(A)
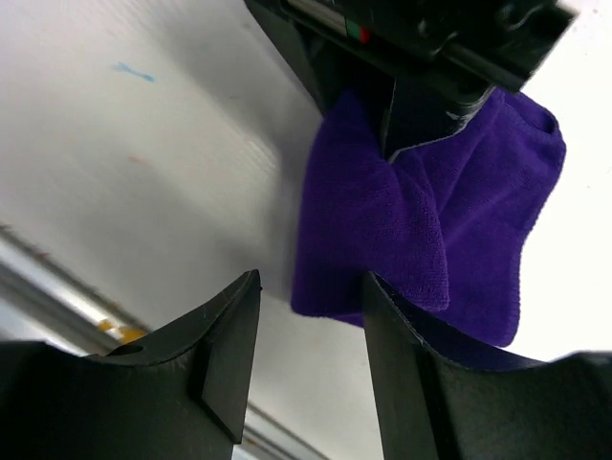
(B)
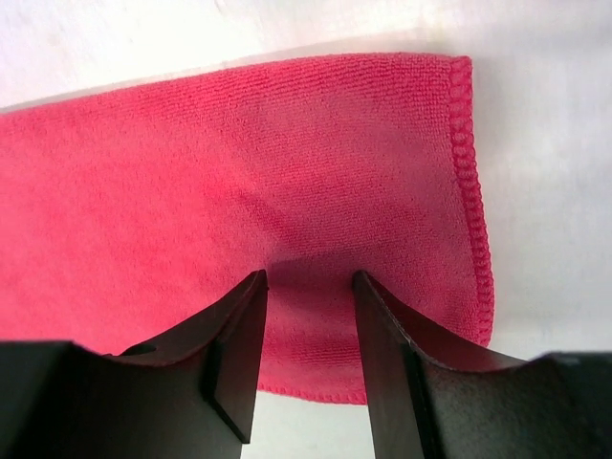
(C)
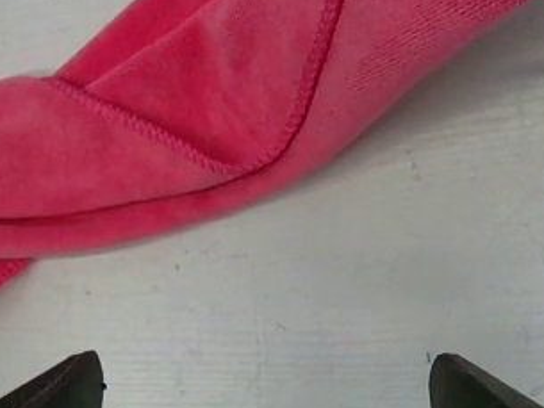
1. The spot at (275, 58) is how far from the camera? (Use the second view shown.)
The depth of the spot at (275, 58) is 0.126 metres.
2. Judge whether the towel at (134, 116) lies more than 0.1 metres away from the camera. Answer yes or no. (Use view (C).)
yes
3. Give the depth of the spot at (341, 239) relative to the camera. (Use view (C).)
The spot at (341, 239) has a depth from the camera of 0.287 metres.
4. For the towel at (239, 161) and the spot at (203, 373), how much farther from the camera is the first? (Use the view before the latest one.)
The camera's distance to the towel at (239, 161) is greater than its distance to the spot at (203, 373) by 0.070 metres.
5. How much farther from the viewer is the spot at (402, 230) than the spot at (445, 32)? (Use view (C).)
Subtracting the depth of the spot at (445, 32) from that of the spot at (402, 230) gives 0.082 metres.
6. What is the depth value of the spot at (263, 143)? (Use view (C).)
From the lens, the spot at (263, 143) is about 0.273 metres away.
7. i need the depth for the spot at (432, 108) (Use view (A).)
Relative to the camera, the spot at (432, 108) sits at a depth of 0.095 metres.
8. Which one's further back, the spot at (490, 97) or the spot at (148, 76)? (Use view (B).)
Measured from the camera, the farther of the spot at (490, 97) and the spot at (148, 76) is the spot at (148, 76).
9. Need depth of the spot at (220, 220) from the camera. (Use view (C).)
The camera sees the spot at (220, 220) at a depth of 0.300 metres.
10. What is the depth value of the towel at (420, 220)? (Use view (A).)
The towel at (420, 220) sits 0.163 metres from the camera.
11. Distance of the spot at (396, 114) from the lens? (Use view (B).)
The spot at (396, 114) sits 0.119 metres from the camera.
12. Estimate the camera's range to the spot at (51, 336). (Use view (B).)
The estimated depth of the spot at (51, 336) from the camera is 0.198 metres.
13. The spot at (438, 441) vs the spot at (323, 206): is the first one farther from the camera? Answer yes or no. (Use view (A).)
no
